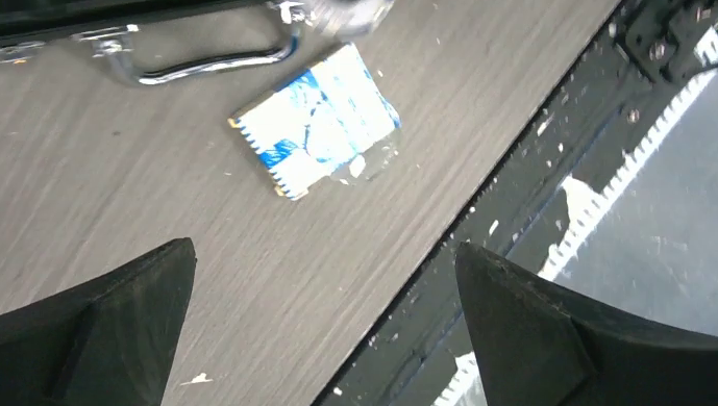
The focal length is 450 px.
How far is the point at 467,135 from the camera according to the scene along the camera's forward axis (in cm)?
36.0

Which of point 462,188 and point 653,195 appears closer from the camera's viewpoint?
point 462,188

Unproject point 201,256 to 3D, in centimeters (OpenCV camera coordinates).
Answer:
(-11.2, 3.8, 31.5)

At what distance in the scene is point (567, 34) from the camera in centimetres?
36.2

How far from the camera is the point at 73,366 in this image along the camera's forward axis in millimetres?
77

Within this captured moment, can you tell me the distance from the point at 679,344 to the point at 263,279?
0.986 ft

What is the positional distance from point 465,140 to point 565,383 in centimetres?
29.3

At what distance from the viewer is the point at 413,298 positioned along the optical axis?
0.39 metres

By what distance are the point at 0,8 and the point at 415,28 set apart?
246 mm

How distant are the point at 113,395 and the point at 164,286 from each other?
0.03 meters

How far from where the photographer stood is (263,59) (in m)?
0.28

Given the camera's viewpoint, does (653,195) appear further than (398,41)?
Yes

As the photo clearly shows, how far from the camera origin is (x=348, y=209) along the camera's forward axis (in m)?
0.34

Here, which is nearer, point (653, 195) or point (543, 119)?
point (543, 119)

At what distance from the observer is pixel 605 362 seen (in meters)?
0.07

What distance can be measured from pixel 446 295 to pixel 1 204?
1.112 feet

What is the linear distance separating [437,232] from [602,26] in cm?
21.4

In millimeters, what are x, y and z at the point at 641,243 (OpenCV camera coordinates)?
(283, 40, 469)

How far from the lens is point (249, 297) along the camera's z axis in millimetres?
339

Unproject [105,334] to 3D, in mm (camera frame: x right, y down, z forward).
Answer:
(-51, 27, 88)

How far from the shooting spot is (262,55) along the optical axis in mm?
278

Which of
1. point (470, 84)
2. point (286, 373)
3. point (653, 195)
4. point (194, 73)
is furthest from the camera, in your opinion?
point (653, 195)

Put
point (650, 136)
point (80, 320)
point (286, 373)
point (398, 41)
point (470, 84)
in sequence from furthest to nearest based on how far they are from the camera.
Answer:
point (650, 136) > point (286, 373) > point (470, 84) > point (398, 41) > point (80, 320)
